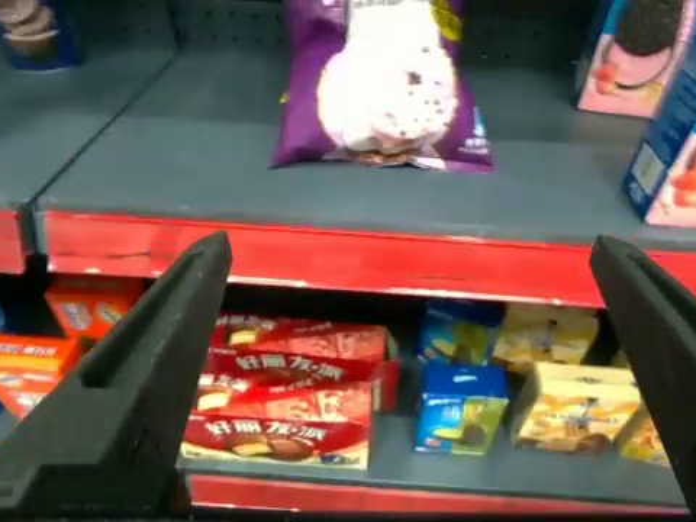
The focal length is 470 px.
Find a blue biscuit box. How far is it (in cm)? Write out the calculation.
Position in the image: (464, 392)
Edges: (421, 407), (504, 411)
Span in the image = sqrt((504 - 421)^2 + (411 - 407)^2) = 83 px
True span ≈ 9.9 cm
Distance = focal length * true span / span in the image = 470 * 9.9 / 83 = 56.1 cm
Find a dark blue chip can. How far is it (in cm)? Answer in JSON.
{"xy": [39, 42], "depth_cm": 45.4}
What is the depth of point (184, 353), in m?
0.091
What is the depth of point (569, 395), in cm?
54.6
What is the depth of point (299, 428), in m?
0.559
